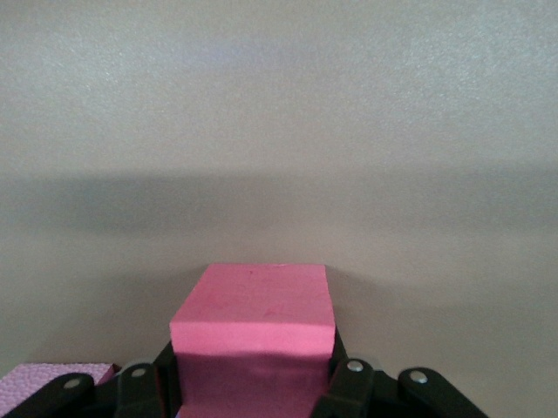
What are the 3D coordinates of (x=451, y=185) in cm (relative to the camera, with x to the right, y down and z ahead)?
(8.0, -1.2, 15.7)

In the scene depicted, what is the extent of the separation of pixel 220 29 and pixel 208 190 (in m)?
0.073

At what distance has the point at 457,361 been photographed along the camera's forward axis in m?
0.177

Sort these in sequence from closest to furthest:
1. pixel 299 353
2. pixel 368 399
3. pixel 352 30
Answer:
pixel 368 399 < pixel 299 353 < pixel 352 30

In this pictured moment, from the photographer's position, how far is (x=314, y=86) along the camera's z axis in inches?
5.96

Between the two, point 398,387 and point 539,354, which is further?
point 539,354

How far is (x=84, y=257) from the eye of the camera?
0.180 meters

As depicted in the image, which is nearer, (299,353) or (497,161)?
(299,353)

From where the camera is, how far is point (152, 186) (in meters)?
0.168

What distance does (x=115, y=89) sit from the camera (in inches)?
6.20

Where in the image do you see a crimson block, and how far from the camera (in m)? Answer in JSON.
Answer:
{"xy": [254, 323], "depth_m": 0.117}

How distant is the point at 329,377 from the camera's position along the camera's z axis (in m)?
0.122

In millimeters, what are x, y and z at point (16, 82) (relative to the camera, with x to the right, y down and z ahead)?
(-128, -62, 162)

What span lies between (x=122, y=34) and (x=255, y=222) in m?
0.106

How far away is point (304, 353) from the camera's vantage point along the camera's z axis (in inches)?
4.68

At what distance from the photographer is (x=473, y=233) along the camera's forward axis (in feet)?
0.529

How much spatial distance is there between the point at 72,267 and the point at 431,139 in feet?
0.640

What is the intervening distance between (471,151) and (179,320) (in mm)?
144
